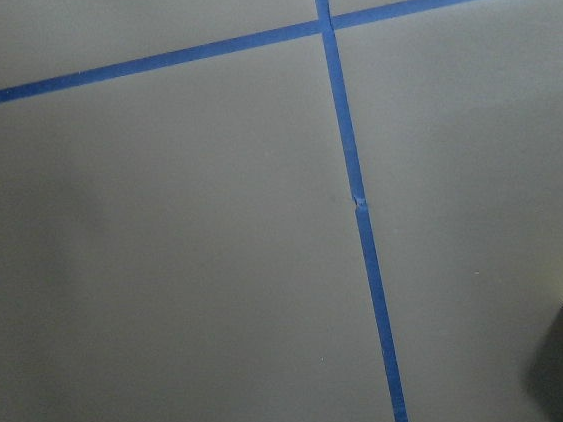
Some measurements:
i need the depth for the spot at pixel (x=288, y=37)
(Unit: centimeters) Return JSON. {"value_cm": 34.3}
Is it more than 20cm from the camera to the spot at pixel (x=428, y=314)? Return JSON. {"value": true}
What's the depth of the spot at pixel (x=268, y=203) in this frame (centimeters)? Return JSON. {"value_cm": 35.3}
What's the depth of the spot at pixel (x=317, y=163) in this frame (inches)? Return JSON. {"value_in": 13.7}
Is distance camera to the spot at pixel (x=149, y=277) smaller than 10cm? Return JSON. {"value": false}
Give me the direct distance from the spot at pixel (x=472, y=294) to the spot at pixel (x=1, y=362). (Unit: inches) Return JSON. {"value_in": 14.7}
